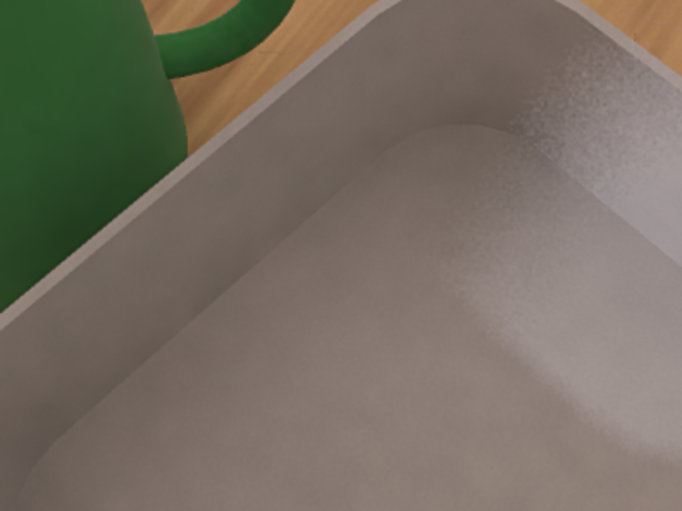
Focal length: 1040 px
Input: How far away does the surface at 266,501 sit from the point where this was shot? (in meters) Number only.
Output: 0.214
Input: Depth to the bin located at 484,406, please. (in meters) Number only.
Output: 0.219
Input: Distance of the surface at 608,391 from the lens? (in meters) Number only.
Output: 0.219
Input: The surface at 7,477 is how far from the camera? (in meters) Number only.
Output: 0.209
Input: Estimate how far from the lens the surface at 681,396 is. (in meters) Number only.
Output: 0.218
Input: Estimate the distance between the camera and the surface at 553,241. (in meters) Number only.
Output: 0.234
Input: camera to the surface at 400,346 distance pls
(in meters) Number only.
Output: 0.226
